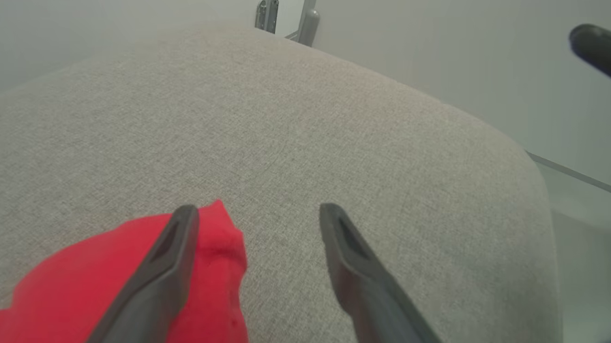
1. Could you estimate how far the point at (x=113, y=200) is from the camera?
Depth: 19.1 cm.
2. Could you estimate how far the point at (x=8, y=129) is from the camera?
Depth: 22.2 cm.
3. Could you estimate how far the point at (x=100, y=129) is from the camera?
Depth: 23.7 cm.
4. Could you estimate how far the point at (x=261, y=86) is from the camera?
Depth: 34.0 cm.
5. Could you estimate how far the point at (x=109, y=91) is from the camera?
Depth: 28.1 cm.
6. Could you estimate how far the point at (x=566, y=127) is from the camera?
Depth: 84.6 cm.
